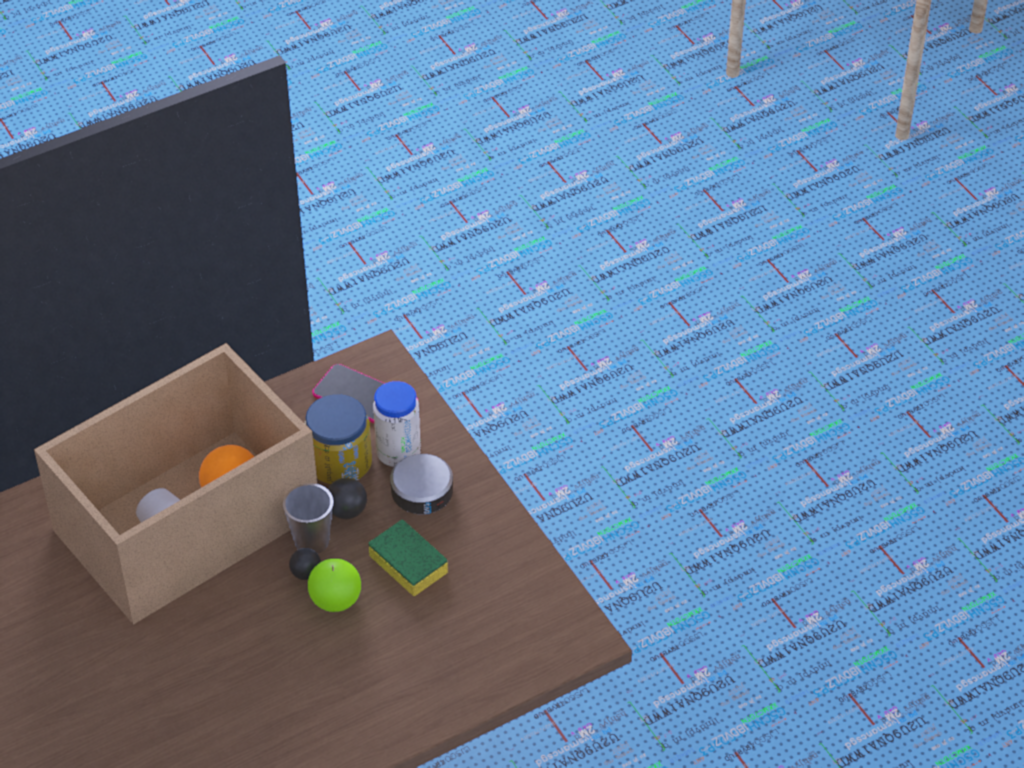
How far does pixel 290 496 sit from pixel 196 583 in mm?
169

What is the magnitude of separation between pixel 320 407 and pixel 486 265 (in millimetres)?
1359

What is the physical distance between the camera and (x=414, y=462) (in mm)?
3274

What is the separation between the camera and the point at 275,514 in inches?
125.81

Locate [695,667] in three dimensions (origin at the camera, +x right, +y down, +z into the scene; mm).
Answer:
(303, 468, 3956)

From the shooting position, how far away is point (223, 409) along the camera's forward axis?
130.11 inches

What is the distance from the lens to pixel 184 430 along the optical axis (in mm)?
3277

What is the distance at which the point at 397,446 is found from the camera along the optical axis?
3.274 m

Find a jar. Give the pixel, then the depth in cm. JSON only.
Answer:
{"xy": [396, 422], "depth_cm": 323.7}

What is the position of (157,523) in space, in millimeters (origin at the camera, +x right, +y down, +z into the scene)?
(-450, 177, 3038)

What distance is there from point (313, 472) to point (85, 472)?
11.97 inches

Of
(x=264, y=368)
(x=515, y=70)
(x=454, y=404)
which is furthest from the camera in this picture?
(x=515, y=70)

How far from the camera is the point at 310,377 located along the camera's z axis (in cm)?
342.5

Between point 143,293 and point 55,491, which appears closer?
point 55,491

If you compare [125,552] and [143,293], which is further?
[143,293]

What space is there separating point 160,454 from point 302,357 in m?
0.694

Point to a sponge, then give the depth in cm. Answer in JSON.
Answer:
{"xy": [408, 557], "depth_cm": 317.3}

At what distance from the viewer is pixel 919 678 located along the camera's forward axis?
3941 mm

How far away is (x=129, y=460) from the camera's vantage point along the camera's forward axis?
323.8cm
